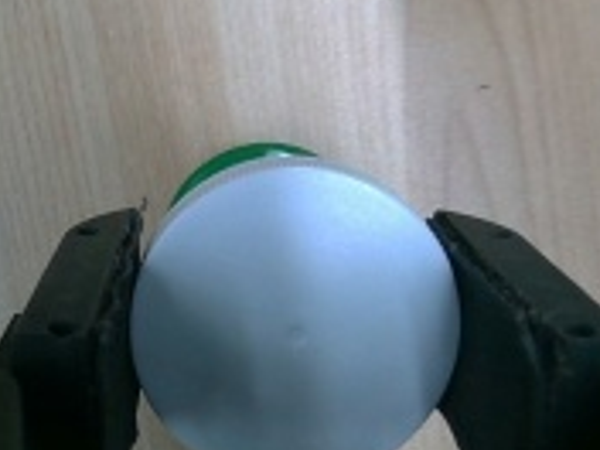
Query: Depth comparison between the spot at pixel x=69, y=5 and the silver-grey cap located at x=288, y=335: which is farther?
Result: spot at pixel x=69, y=5
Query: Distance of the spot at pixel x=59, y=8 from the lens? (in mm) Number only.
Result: 146
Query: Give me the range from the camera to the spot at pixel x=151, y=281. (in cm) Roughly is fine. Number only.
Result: 9
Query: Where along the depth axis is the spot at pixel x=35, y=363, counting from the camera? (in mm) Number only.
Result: 71
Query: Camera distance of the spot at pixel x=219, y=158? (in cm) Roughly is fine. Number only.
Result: 15
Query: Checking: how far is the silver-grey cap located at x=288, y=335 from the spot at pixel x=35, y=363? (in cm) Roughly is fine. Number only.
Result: 3
